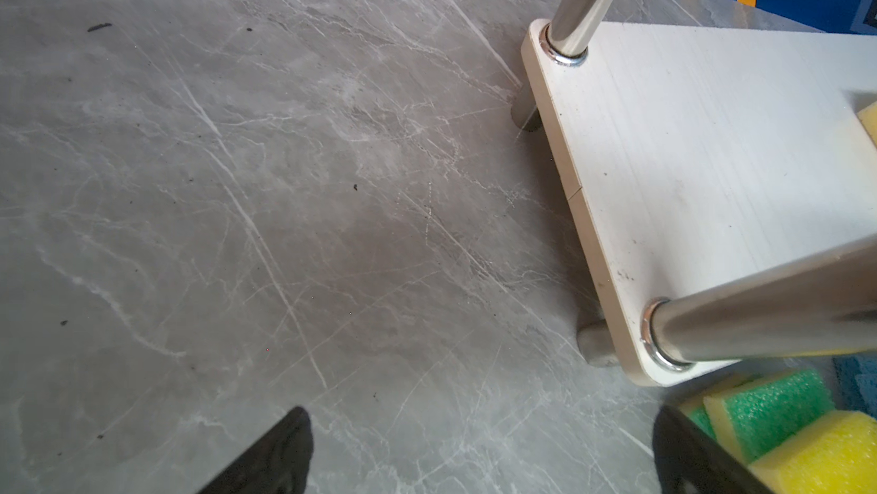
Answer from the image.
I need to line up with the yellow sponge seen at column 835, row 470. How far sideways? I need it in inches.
Right 6.2 in.
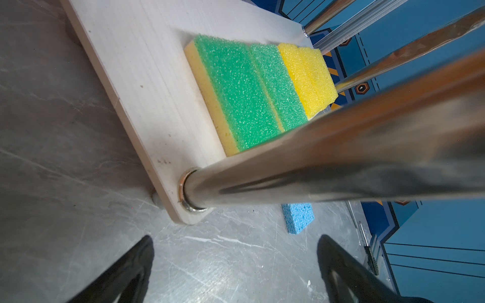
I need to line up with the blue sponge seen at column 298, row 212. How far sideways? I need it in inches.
Right 4.4 in.
